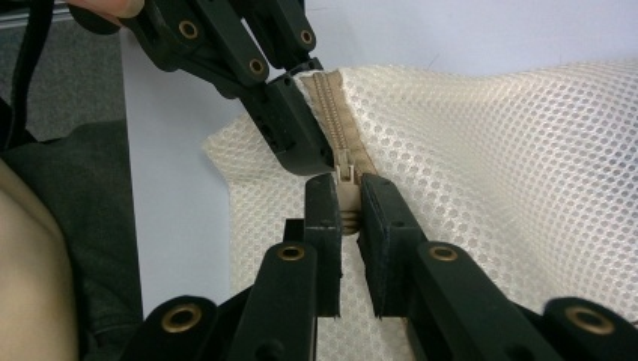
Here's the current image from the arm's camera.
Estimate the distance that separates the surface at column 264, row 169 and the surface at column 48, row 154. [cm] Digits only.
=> 18
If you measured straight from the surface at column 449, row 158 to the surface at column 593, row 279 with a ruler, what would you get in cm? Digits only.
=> 10
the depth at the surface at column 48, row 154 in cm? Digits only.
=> 23
